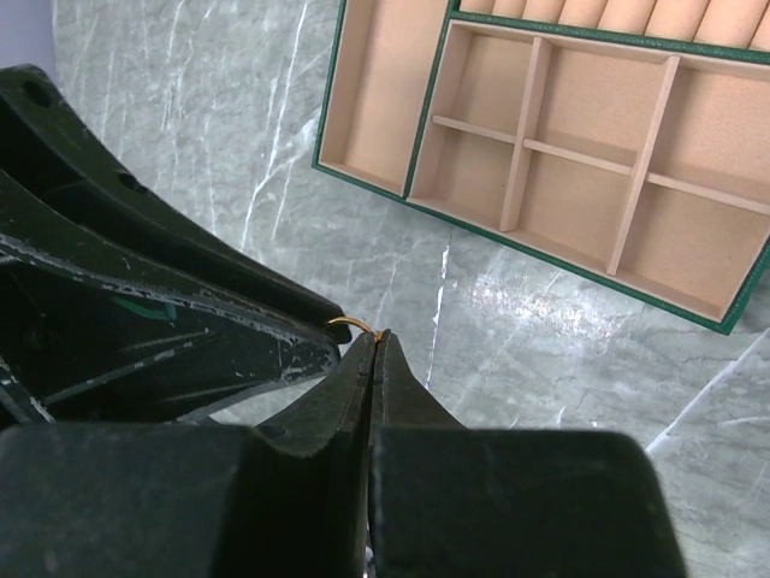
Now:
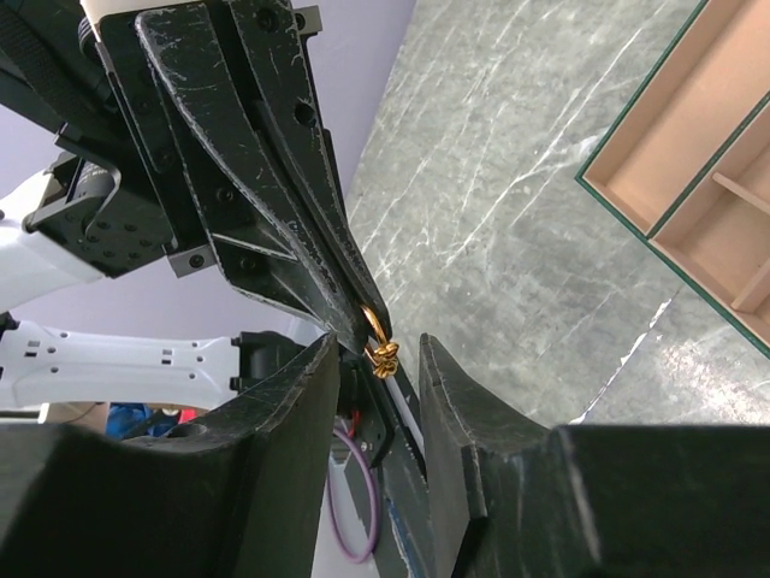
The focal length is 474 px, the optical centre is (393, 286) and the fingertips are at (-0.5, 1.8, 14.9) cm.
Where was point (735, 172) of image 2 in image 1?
[448, 110]
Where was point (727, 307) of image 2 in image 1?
[496, 232]
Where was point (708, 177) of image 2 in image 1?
[429, 122]
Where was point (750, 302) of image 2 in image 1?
[512, 220]
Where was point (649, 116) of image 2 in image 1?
[351, 84]
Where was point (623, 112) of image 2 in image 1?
[327, 87]
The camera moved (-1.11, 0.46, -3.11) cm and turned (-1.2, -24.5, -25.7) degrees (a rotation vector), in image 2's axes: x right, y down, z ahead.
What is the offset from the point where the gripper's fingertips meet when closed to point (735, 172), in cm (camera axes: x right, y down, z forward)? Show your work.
In image 1: (448, 110)
Lens distortion: small, but the shift is too small to rely on once the turn is undone
Depth ≈ 21.9 cm
Right of the camera ≈ 16.0 cm
Down from the camera ≈ -5.3 cm
Offset = (right, down, depth) - fingertips = (16.0, -5.3, 21.9) - (-0.5, 1.8, 14.9) = (16.5, -7.1, 7.0) cm
Would closing now pinch that exact spot? no
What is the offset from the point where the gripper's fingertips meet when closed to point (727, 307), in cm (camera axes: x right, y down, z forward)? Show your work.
In image 1: (496, 232)
Lens distortion: small, but the shift is too small to rely on once the turn is undone
Depth ≈ 20.3 cm
Right of the camera ≈ 14.5 cm
Down from the camera ≈ 0.9 cm
Offset = (right, down, depth) - fingertips = (14.5, 0.9, 20.3) - (-0.5, 1.8, 14.9) = (15.0, -0.9, 5.4) cm
Would closing now pinch that exact spot? no
